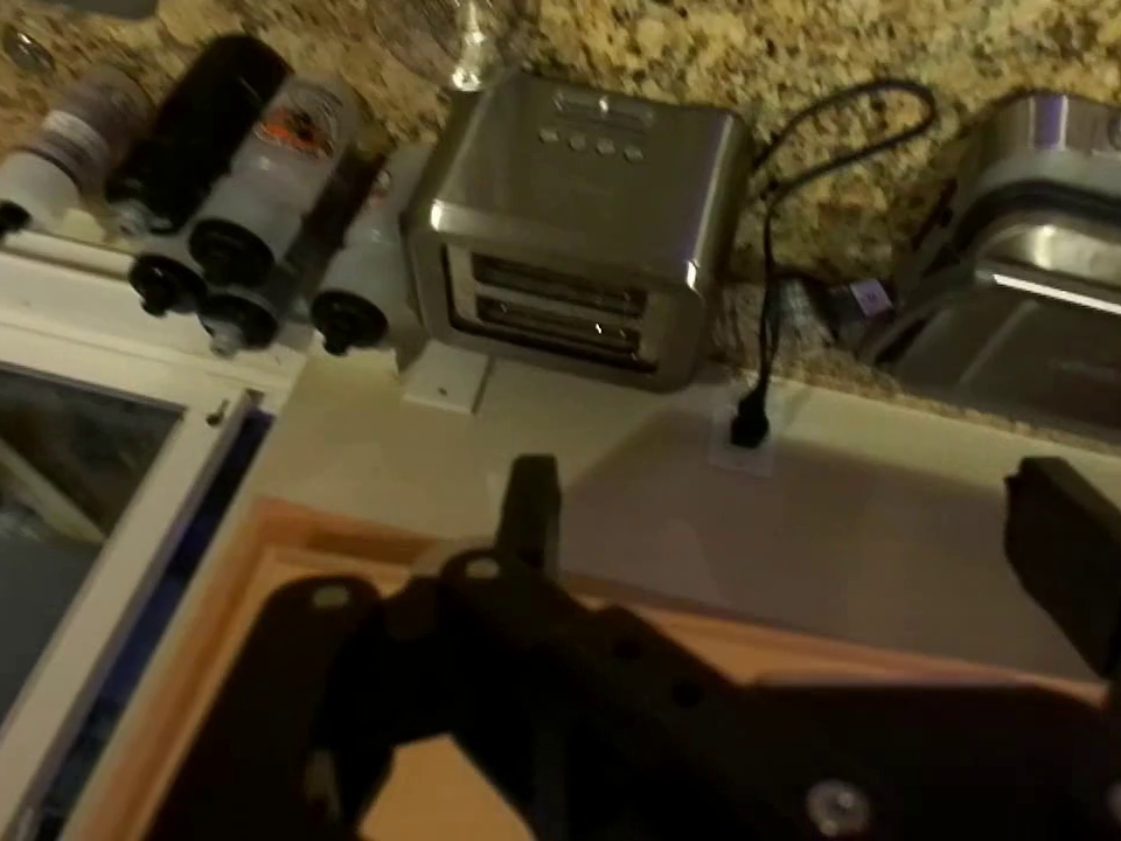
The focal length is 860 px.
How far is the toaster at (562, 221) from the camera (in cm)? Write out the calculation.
Real span: about 24.8 cm
Edge pixels: (416, 188), (725, 259)
Apparent span = sqrt((725 - 416)^2 + (259 - 188)^2) = 317 px
Depth = focal length * real span / apparent span = 860 * 24.8 / 317 = 67.3 cm
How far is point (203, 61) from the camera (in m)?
0.76
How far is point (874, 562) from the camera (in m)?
0.80
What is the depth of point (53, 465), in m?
0.88
